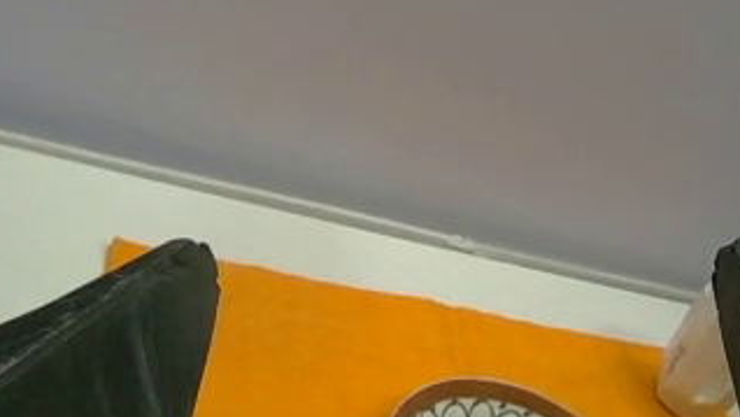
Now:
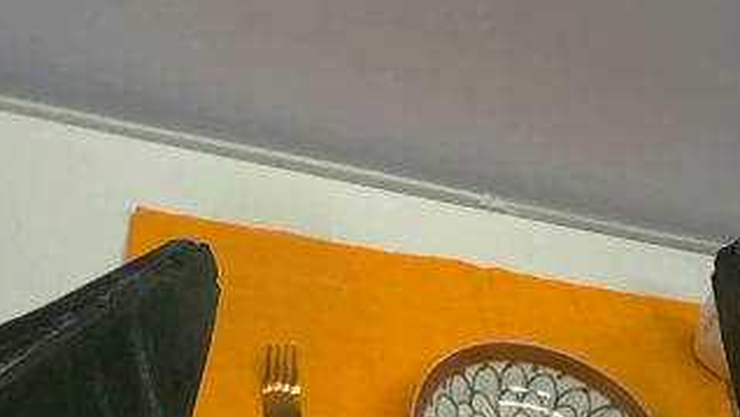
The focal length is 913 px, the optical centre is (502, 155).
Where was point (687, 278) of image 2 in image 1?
[649, 321]
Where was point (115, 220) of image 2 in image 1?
[91, 250]
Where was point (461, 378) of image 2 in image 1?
[431, 413]
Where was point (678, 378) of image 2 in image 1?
out of view
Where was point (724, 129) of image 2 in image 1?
[688, 177]
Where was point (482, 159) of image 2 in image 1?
[453, 201]
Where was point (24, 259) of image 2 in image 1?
[1, 287]
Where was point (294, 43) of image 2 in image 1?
[274, 82]
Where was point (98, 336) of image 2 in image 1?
on the gripper
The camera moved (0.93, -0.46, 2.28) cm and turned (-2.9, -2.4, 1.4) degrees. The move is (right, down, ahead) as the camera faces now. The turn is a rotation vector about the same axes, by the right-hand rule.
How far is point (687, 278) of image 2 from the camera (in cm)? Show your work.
In image 1: (649, 321)
Lens distortion: small
Corrected for the turn = (649, 321) rotated by (2.9, 2.4, -1.4) degrees = (691, 271)
Shift in y = 271 - 278 = -7 px, too small to triangulate
Estimated depth: about 91.6 cm
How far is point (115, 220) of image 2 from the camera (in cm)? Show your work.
In image 1: (91, 250)
Lens distortion: small
Corrected for the turn = (91, 250) rotated by (2.9, 2.4, -1.4) degrees = (140, 212)
Shift in x = 140 - 115 = 25 px
Pixels from centre = 140 - 502 = -362 px
Depth = (focal length * move right - pixels from centre * move ahead) / shift = (913 * 0.93 - (-362) * 2.28) / 25 = (849.09 - (-825.36)) / 25 = 1674.45 / 25 = 67.0 cm
